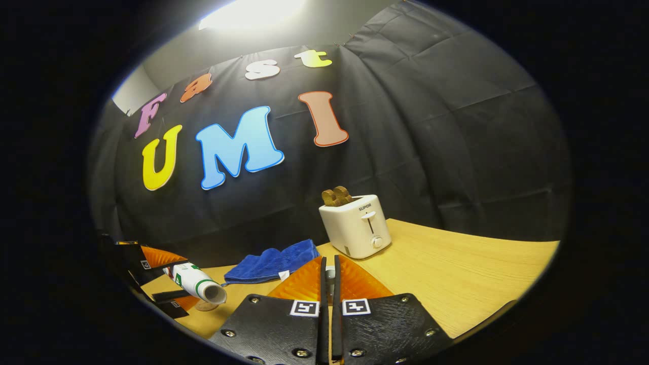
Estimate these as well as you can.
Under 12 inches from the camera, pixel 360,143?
no
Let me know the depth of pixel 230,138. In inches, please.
20.9
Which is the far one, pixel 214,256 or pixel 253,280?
pixel 214,256
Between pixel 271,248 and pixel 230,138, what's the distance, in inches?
19.3
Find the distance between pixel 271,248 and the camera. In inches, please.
19.2
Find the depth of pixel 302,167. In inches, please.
23.4
